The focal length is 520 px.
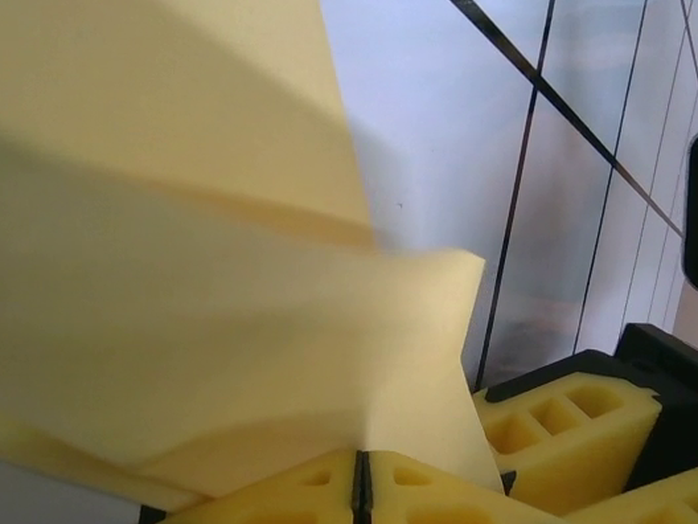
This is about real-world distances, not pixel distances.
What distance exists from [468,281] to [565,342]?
0.114m

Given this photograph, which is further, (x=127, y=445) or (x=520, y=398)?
(x=520, y=398)

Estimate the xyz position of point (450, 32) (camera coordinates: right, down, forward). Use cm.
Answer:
(2.0, -4.5, 10.4)

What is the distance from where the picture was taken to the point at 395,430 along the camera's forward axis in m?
0.098

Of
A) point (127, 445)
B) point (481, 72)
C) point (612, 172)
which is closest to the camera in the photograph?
point (127, 445)

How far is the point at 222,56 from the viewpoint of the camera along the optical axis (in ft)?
0.212

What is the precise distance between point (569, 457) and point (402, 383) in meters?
0.045

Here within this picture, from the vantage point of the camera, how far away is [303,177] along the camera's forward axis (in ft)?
0.256

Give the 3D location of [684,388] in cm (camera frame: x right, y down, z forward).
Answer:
(8.5, 3.2, 12.9)

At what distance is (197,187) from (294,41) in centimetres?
2.6

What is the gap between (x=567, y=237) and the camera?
0.614 feet

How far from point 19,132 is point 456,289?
0.085 meters

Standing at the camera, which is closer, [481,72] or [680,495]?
[680,495]

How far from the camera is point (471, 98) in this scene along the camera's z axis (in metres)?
0.115

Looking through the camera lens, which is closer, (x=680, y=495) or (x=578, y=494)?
(x=680, y=495)

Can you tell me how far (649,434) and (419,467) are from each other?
0.238 feet

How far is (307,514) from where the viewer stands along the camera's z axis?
6.9 cm

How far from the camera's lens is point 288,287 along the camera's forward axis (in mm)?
76

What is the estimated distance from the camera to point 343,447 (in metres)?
0.089

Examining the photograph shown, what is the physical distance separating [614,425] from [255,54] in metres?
0.107

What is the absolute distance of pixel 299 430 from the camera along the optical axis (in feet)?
0.268

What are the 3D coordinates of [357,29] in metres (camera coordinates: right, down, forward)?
(0.001, -0.036, 0.083)

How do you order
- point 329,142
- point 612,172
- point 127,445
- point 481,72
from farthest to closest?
point 612,172, point 481,72, point 329,142, point 127,445
